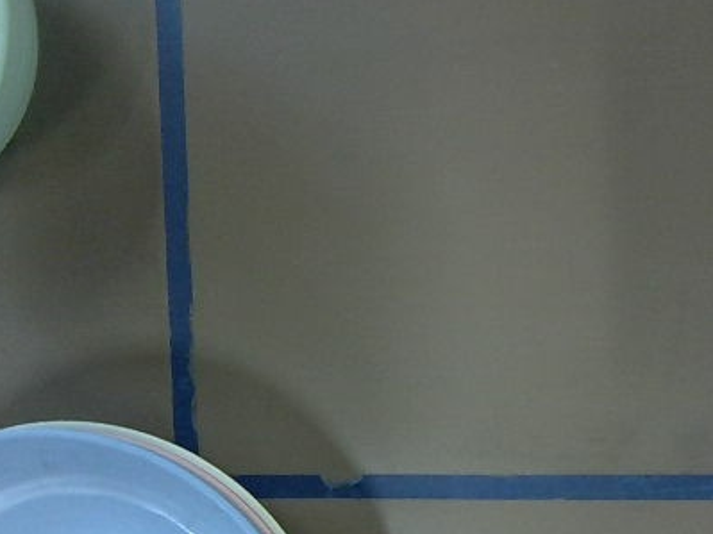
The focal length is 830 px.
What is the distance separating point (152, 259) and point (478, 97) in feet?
0.463

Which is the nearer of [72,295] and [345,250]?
[345,250]

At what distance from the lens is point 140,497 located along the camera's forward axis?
0.320m

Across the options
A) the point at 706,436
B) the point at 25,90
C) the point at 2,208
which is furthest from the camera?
the point at 2,208

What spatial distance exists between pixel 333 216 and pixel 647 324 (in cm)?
12.6

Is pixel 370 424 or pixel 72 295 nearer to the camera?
pixel 370 424

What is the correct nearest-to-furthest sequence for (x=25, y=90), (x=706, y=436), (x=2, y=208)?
(x=706, y=436), (x=25, y=90), (x=2, y=208)

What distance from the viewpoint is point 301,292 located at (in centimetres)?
32.4

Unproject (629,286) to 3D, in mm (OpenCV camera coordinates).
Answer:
(102, 7, 301)

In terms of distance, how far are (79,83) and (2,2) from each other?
0.052 metres

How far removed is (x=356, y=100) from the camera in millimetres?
318

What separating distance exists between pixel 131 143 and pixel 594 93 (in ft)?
0.584

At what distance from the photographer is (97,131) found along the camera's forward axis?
33.6 centimetres

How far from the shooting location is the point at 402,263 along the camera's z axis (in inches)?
12.45

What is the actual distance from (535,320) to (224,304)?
12.1 centimetres

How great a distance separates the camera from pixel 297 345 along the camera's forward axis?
0.324 m

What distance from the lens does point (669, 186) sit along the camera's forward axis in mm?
297

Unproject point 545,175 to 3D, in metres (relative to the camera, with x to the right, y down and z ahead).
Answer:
(0.071, -0.034, 0.306)

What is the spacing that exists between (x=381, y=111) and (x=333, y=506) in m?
0.155

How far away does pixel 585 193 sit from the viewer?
30.3 cm

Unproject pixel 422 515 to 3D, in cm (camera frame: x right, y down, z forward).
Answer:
(2.6, 9.7, 31.7)

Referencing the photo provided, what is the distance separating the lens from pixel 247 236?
0.327m

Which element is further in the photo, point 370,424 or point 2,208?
point 2,208
